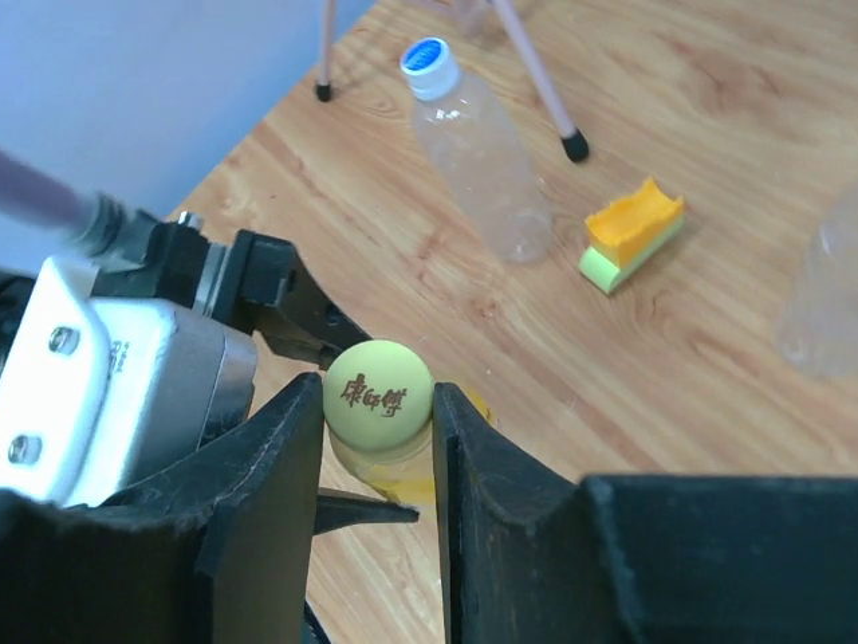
Scrolling through this picture from its lower end, which of the orange-and-green block at (637,224) or the yellow cap at (380,381) do you come across first? Answer: the yellow cap
If you removed whichever of the orange-and-green block at (637,224) or the yellow cap at (380,381) is further left in the image, which would remain? Answer: the orange-and-green block
Rotate this picture by 180°. Which side is the orange-and-green block at (637,224) on relative to the yellow cap at (380,381), left or right? Answer: left
Suppose someone stood far beyond both objects, looking straight back toward the camera. Which would be farther from them, the yellow cap at (380,381) or the orange-and-green block at (637,224)? Answer: the yellow cap
